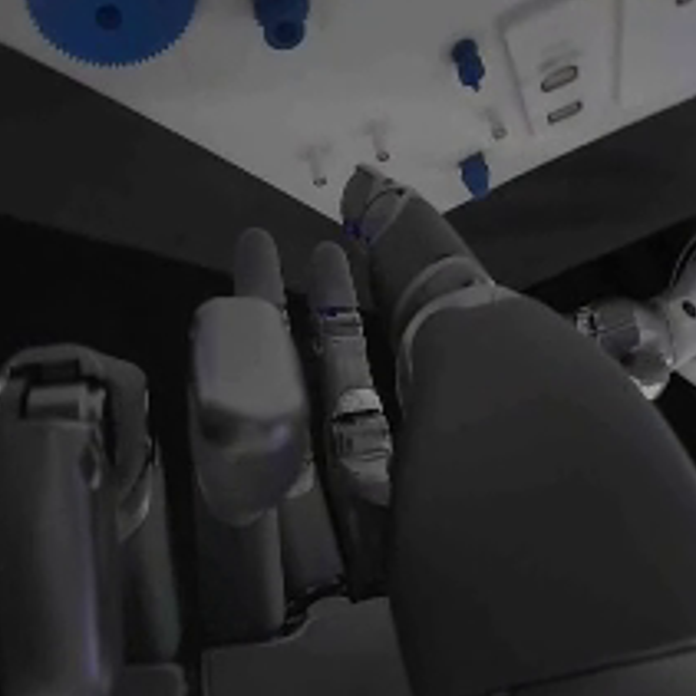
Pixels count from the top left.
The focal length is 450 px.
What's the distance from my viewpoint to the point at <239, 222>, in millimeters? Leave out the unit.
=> 321
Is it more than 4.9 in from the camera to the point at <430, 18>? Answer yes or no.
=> yes
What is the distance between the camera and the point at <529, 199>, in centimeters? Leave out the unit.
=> 40
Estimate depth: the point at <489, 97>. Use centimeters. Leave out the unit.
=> 24
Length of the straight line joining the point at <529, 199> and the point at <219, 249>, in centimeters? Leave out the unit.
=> 29
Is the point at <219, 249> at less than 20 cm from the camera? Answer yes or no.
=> no
